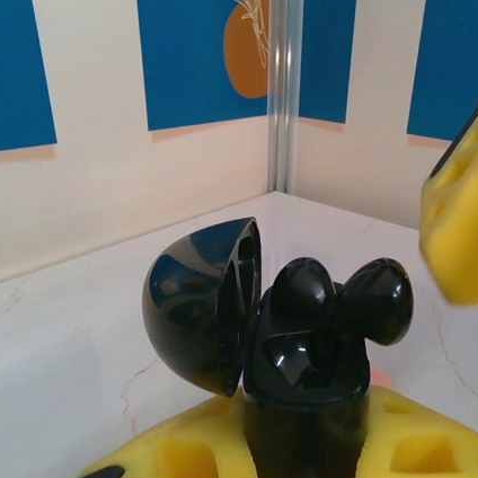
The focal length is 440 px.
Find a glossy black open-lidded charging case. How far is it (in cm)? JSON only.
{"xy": [294, 341], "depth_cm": 7.7}
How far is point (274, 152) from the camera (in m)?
0.815
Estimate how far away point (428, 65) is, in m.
0.639
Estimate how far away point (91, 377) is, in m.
0.342
